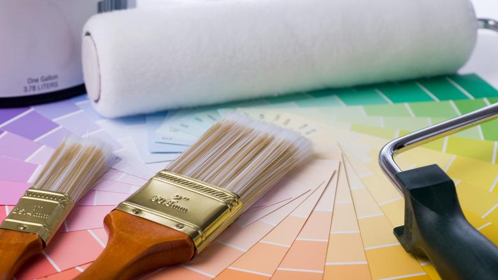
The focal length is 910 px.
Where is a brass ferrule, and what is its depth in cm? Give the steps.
Position in the image: (185, 206)
Edges: (129, 197), (237, 216)
Span in the image = sqrt((237 - 129)^2 + (216 - 197)^2) = 110 px
True span ≈ 5.0 cm
Distance = focal length * true span / span in the image = 910 * 5.0 / 110 = 41.4 cm
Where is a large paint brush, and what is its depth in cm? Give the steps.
Position in the image: (196, 197)
Edges: (79, 277), (288, 130)
Span in the image = sqrt((288 - 79)^2 + (277 - 130)^2) = 256 px
True span ≈ 11.9 cm
Distance = focal length * true span / span in the image = 910 * 11.9 / 256 = 42.3 cm
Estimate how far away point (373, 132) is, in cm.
50.9
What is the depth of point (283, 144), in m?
0.459
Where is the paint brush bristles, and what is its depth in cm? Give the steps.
Position in the image: (243, 156)
Edges: (166, 167), (311, 149)
Span in the image = sqrt((311 - 166)^2 + (167 - 149)^2) = 146 px
True span ≈ 7.2 cm
Distance = focal length * true span / span in the image = 910 * 7.2 / 146 = 44.9 cm
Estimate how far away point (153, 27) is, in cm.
52.3
